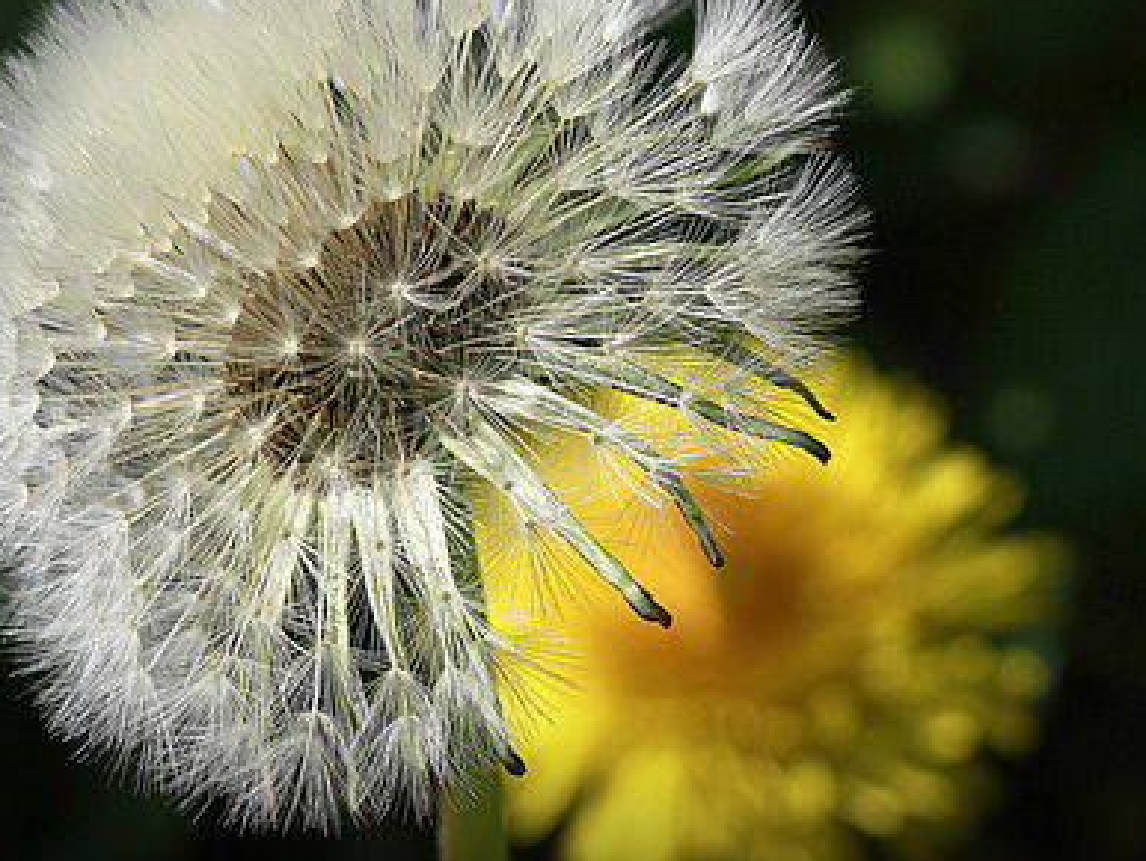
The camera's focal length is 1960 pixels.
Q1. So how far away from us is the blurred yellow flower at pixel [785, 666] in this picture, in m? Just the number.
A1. 0.123

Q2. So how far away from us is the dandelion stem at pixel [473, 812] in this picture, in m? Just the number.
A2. 0.092

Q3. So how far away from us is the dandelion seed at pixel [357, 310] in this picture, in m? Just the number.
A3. 0.092

